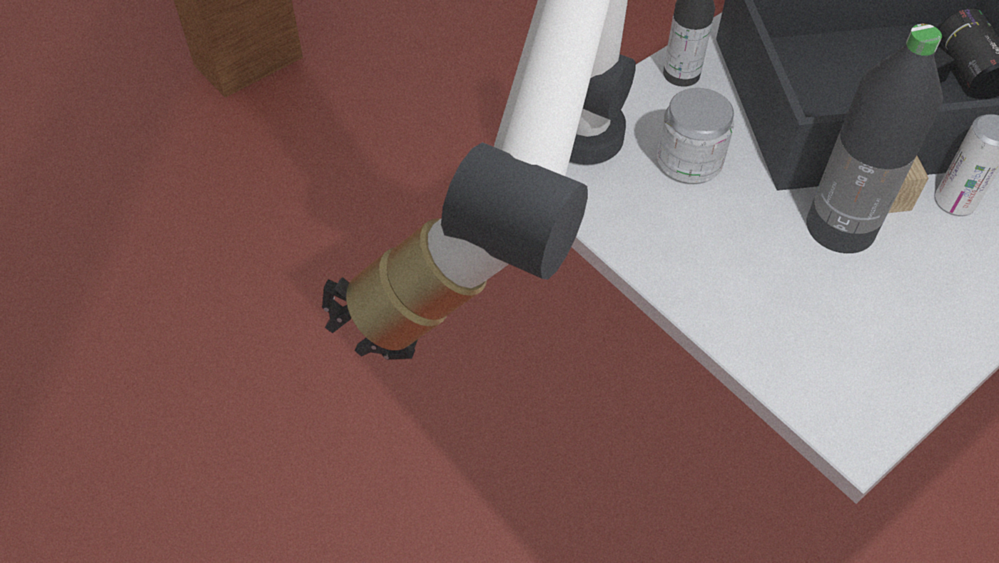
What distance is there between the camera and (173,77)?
8.718ft

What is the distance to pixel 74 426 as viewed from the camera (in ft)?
6.726

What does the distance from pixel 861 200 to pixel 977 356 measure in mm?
224

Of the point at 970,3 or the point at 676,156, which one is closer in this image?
the point at 676,156

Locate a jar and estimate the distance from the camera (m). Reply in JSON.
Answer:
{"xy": [696, 135], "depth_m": 1.250}

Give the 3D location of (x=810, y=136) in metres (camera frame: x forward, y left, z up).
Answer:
(1.237, -0.383, 0.179)

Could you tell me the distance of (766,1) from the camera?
1429 mm

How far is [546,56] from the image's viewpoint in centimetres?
82.2

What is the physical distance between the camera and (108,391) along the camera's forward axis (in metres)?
2.098

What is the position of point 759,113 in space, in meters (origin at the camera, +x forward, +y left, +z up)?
(1.346, -0.348, 0.225)

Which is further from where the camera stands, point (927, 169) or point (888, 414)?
point (927, 169)

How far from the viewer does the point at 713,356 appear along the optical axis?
1.165 metres

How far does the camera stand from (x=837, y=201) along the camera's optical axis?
119.7 centimetres

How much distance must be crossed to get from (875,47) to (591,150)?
1.619ft

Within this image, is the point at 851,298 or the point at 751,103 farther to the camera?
the point at 751,103

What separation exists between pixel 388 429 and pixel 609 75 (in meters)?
1.049

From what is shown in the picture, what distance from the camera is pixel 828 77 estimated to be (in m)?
1.438

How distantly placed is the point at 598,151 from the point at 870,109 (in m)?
0.358
